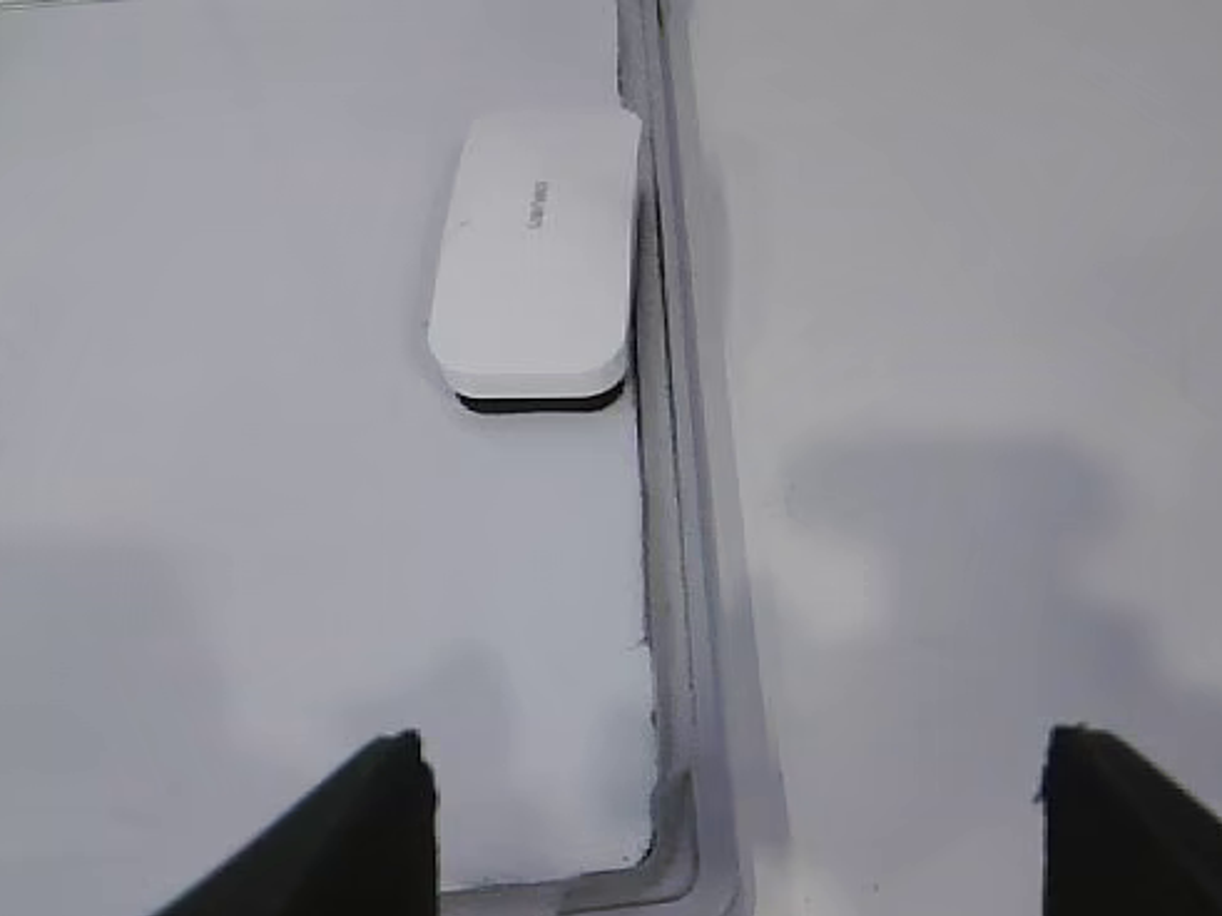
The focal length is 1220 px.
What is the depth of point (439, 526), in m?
0.358
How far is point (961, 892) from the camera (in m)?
0.299
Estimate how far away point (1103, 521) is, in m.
0.361
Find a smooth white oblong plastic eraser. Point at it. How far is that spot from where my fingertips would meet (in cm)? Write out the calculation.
Where the fingertips would meet: pixel (733, 808), depth ≈ 12.1 cm
Smooth white oblong plastic eraser: pixel (531, 309), depth ≈ 38.1 cm
Forward = object depth - fingertip depth = 38.1 - 12.1 = 26.0 cm
Right of the fingertips ≈ -6.5 cm
Down from the fingertips ≈ -10.1 cm
Distance = sqrt(forward^2 + right^2 + down^2) = sqrt(26.0^2 + (-6.5)^2 + (-10.1)^2) = 28.6 cm
